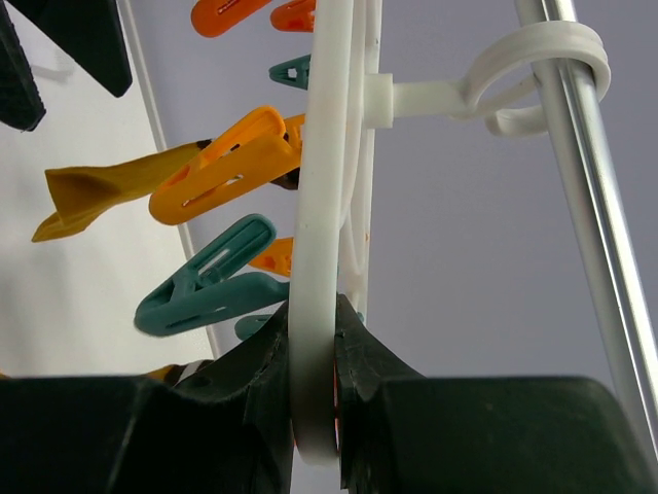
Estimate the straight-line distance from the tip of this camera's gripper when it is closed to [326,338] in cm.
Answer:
4.5

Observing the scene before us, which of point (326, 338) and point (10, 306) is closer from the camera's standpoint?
point (326, 338)

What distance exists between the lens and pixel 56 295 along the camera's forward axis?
1.481 ft

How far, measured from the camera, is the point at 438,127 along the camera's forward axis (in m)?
0.473

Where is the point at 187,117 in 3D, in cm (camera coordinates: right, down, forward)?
(-22.0, -20.3, 62.0)

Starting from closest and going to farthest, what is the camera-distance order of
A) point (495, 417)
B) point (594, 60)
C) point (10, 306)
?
point (495, 417), point (594, 60), point (10, 306)

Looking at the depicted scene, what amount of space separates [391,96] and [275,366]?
0.135 meters

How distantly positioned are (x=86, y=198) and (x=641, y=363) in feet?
1.227

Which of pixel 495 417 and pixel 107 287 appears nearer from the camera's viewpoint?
pixel 495 417

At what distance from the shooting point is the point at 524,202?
452 mm

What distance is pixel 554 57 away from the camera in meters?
0.154

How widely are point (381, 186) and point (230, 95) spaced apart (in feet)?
0.871

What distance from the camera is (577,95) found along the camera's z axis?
0.162 m

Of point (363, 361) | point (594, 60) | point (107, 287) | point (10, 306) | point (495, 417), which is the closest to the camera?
point (495, 417)

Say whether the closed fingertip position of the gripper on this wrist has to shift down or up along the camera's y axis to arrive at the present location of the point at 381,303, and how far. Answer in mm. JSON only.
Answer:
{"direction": "down", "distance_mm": 51}

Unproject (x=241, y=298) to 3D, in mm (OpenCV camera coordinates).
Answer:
(-27, 15, 122)

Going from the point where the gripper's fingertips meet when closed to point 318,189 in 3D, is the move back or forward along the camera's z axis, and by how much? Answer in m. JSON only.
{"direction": "back", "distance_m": 0.038}

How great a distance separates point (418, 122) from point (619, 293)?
13.64 inches

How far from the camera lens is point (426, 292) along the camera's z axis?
0.508 m

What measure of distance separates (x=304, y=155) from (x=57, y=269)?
0.464m

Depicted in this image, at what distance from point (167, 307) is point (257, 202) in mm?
491

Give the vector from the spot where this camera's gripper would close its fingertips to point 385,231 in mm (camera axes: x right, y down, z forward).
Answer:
(74, -43, 369)

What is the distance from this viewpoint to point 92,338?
0.475 metres

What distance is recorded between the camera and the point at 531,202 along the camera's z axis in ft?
1.476

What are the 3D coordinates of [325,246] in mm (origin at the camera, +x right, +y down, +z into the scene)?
(-2, -1, 108)

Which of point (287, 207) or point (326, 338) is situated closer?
point (326, 338)

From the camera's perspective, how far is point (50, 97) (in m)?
0.498
